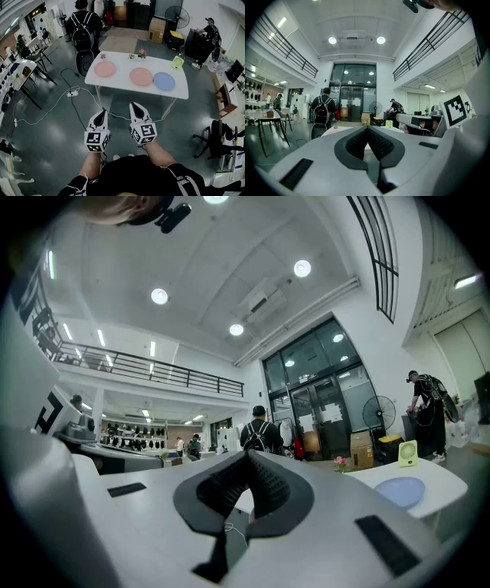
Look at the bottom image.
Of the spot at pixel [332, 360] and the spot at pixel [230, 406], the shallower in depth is the spot at pixel [332, 360].
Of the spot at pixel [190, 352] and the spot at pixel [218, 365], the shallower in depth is the spot at pixel [190, 352].
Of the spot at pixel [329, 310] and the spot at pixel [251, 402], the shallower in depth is the spot at pixel [329, 310].
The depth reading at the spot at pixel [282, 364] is 17 ft.
